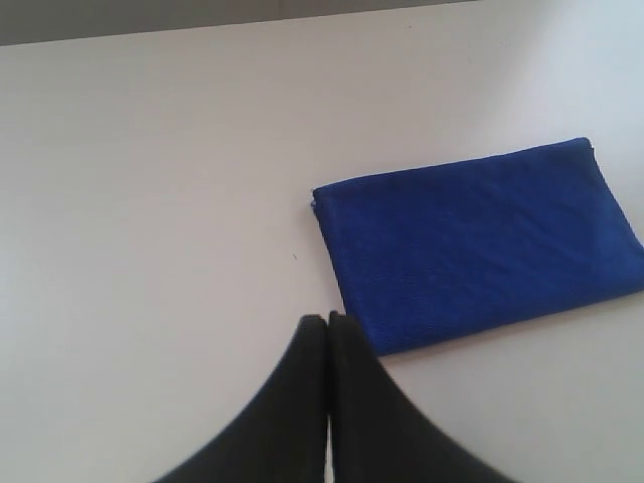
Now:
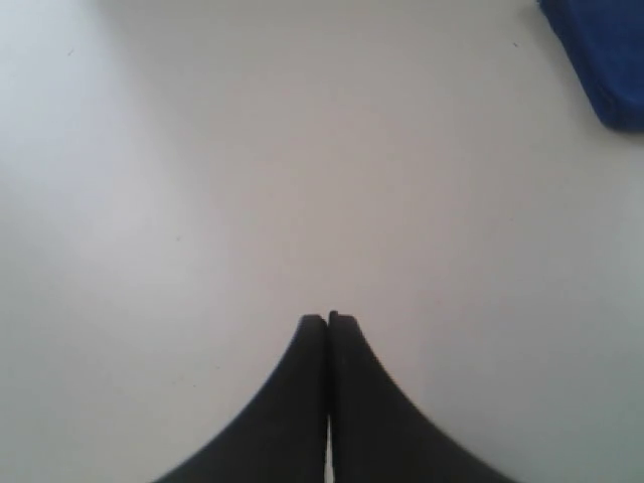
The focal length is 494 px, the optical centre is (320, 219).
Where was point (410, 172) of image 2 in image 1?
hidden
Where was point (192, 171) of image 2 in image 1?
[23, 461]
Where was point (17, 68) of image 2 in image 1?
out of view
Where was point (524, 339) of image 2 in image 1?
out of view
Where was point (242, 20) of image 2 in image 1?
[50, 240]
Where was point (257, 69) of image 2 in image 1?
[73, 314]
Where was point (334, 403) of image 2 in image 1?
on the gripper
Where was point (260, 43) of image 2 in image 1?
[72, 275]
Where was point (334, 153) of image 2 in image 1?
[156, 422]
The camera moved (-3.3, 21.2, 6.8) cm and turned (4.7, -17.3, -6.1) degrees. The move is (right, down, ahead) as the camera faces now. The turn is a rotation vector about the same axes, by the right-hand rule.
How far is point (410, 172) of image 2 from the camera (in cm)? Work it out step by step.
In image 1: hidden, so can't triangulate
Estimated depth: about 28.6 cm
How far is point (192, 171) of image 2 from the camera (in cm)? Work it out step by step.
In image 1: (23, 461)
Lens distortion: small
With the camera's turn undone = (23, 461) rotated by (-4.7, 17.3, 6.1) degrees = (169, 455)
Disparity in y = 455 - 171 = 284 px
Pixels from centre = 455 - 219 = 236 px
Depth = (focal length * move down - pixels from centre * move ahead) / disparity = (494 * 21.2 - 236 * 6.8) / 284 = (10472.8 - 1604.8) / 284 = 8868 / 284 = 31.2 cm
